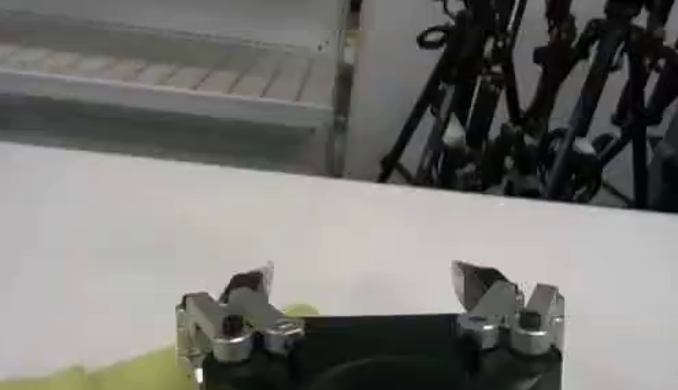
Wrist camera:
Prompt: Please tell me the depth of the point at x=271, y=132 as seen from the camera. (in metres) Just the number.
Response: 1.126

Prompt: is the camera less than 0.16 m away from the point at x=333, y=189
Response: No

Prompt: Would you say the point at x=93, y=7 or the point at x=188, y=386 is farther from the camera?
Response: point at x=93, y=7

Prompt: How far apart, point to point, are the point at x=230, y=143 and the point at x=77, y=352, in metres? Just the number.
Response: 0.950

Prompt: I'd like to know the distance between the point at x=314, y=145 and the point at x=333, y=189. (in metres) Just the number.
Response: 0.756

